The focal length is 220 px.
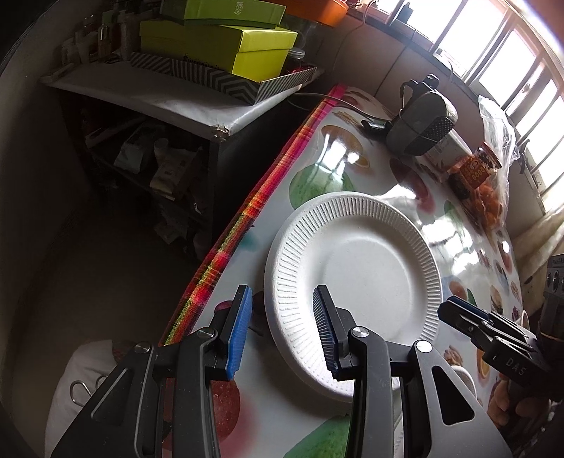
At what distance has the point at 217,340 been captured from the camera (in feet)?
0.244

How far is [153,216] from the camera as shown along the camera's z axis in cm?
74.5

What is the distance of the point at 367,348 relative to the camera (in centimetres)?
6.5

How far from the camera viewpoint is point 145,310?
0.595 m

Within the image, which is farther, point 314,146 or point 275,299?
point 314,146

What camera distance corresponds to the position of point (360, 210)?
0.606 ft

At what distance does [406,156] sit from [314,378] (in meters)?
0.369

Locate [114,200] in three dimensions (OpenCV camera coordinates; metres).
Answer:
(-0.704, -0.149, 0.709)

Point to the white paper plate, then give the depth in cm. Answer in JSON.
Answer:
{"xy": [356, 282], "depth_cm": 16.2}

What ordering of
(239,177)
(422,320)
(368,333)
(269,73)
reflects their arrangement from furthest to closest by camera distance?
(239,177) → (269,73) → (422,320) → (368,333)

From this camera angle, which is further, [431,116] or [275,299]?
[431,116]

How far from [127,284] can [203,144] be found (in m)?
0.546

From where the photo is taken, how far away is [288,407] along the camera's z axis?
0.359 ft

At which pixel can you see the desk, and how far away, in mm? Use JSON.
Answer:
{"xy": [331, 148], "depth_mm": 243}

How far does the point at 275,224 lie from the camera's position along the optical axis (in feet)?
0.558

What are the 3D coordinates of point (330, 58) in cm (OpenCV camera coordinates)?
(13.7, -49.3, 43.9)

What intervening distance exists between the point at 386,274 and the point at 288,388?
0.124 metres

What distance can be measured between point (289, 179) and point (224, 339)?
15.7 centimetres

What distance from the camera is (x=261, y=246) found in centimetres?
15.8
